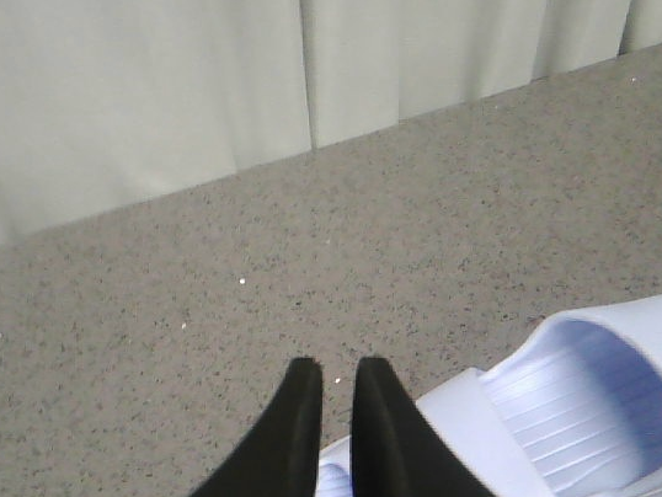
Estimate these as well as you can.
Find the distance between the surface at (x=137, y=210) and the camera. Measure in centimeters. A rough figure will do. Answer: I'd say 48 cm.
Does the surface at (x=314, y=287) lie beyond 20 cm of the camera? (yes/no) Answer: Yes
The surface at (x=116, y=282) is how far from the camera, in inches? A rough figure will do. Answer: Approximately 17 in.
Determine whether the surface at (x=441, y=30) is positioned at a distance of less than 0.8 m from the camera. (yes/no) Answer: Yes
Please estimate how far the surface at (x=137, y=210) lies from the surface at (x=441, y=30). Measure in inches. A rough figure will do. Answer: Around 12 in.
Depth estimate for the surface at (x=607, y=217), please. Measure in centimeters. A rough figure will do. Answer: Estimated at 48 cm.
